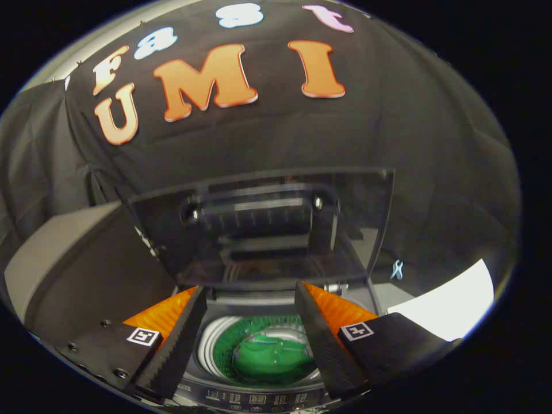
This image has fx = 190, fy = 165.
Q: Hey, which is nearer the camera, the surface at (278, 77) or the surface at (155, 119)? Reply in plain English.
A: The surface at (278, 77) is nearer.
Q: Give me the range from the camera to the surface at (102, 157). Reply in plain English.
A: It's about 70 centimeters away.
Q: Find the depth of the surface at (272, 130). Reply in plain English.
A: It's 63 centimeters away.
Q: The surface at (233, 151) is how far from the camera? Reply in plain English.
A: The camera is 68 centimeters from the surface at (233, 151).
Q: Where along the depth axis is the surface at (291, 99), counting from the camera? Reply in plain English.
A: Estimated at 56 centimeters.
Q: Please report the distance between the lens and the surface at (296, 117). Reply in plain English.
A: About 59 centimeters from the camera.
